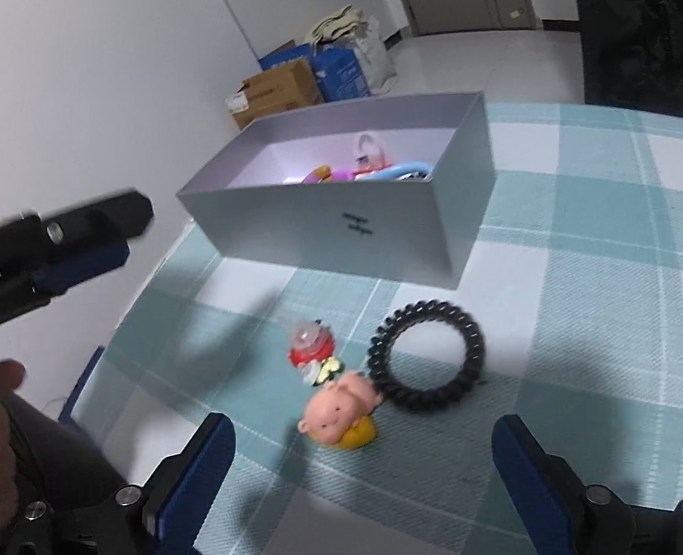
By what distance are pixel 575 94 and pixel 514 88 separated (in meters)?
0.248

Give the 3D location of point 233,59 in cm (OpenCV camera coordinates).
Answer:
(-40.4, -80.7, 114.3)

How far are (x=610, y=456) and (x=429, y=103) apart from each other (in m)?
0.203

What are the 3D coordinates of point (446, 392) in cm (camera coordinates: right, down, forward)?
(4.1, 4.4, 13.3)

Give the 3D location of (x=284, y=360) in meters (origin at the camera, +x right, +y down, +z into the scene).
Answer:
(-0.029, 0.041, 0.182)

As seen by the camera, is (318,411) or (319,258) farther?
(319,258)

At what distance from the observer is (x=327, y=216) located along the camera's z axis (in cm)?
17.4

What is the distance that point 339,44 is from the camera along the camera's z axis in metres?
1.271

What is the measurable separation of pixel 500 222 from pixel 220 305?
7.06 inches

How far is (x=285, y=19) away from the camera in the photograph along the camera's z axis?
4.296 ft

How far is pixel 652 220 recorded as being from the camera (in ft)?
0.486

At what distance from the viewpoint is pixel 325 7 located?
1498 mm

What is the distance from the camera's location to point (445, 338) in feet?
0.511

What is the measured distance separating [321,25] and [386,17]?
1072 mm

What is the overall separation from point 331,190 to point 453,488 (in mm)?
130

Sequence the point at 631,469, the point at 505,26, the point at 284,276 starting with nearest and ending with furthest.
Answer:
the point at 631,469
the point at 284,276
the point at 505,26

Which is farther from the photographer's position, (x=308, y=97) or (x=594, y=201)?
(x=308, y=97)

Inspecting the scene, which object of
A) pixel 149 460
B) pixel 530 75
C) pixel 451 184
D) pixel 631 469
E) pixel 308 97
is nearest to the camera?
pixel 631 469

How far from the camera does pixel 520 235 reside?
179 mm

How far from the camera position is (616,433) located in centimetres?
9.7

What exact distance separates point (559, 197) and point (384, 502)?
187mm

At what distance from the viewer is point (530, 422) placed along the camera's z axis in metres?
0.116
